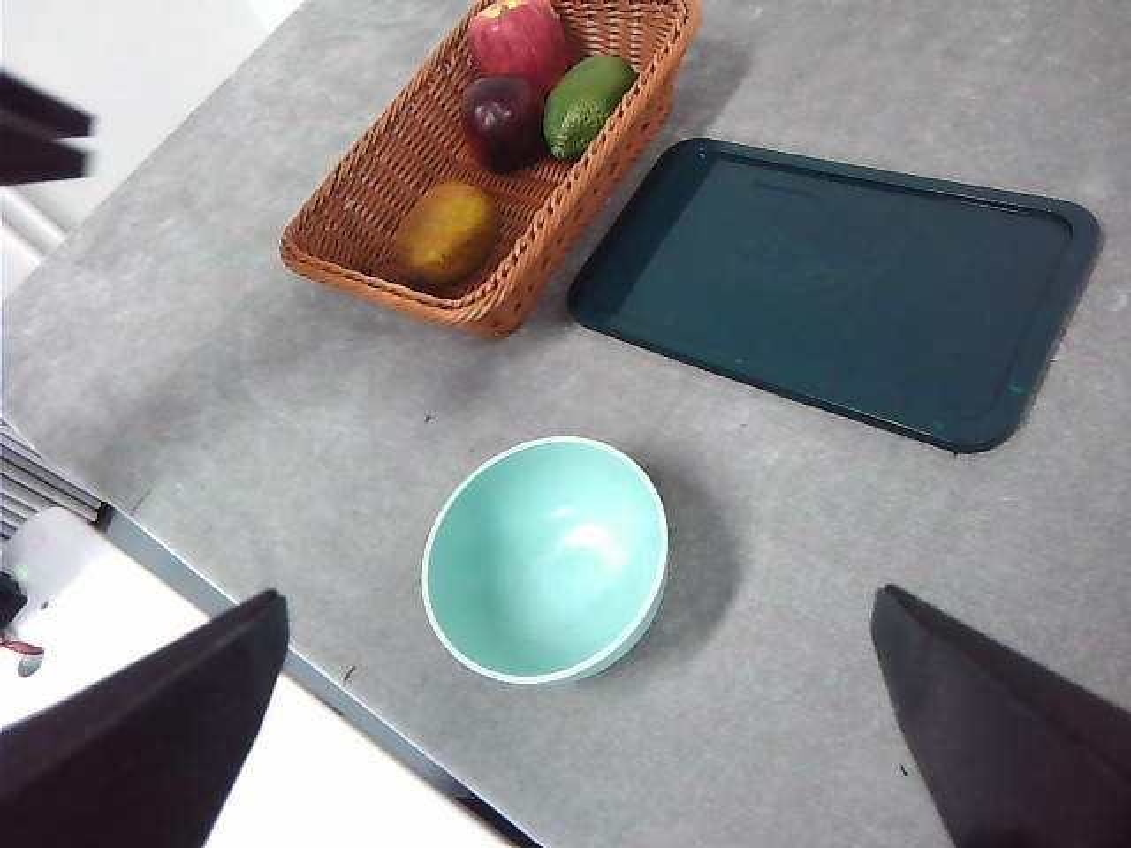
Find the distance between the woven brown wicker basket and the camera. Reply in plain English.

I'd say 53.0 cm.

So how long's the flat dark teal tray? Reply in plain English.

It's about 26.8 cm long.

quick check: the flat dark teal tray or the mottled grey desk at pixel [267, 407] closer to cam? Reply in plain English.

The nearer one is the flat dark teal tray.

